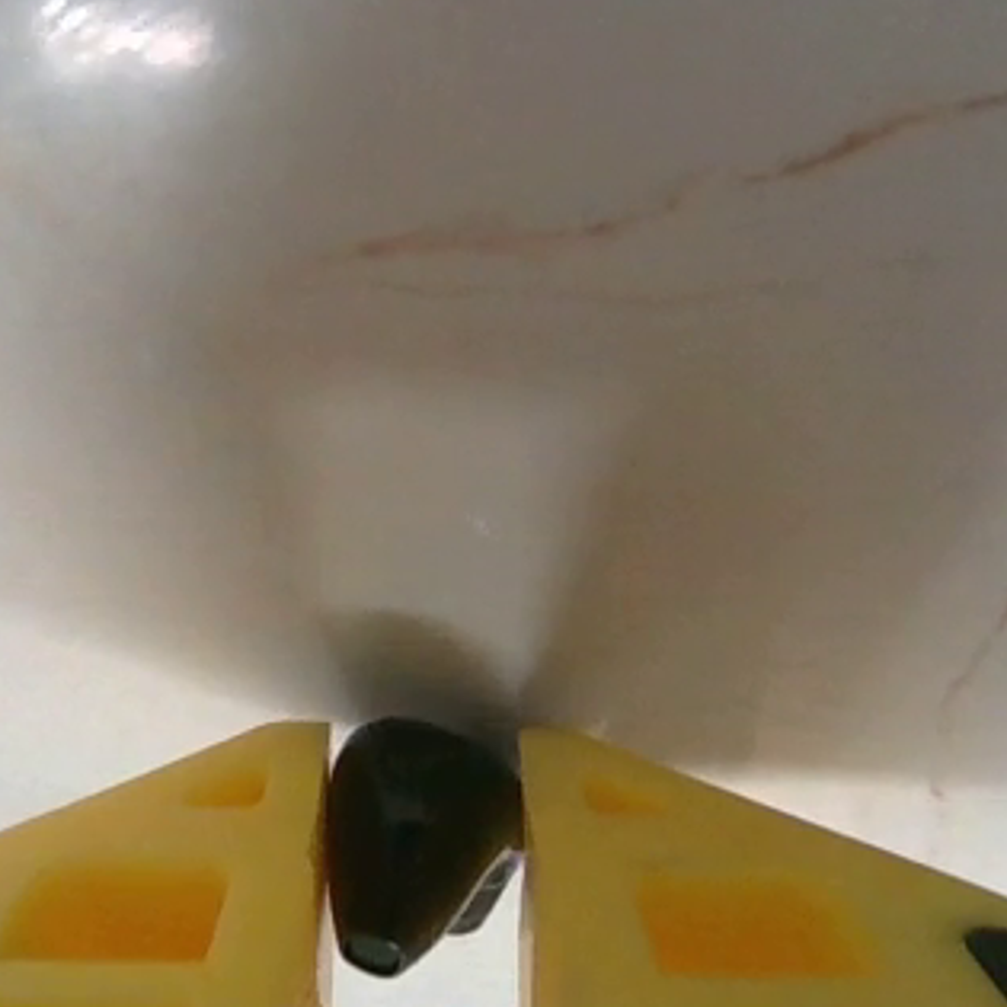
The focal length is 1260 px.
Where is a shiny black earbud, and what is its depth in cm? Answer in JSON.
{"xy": [413, 826], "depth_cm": 8.4}
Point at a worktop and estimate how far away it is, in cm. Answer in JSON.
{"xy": [356, 52], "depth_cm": 5.7}
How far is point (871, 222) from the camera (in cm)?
5.8
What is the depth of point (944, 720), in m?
0.08
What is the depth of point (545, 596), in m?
0.08
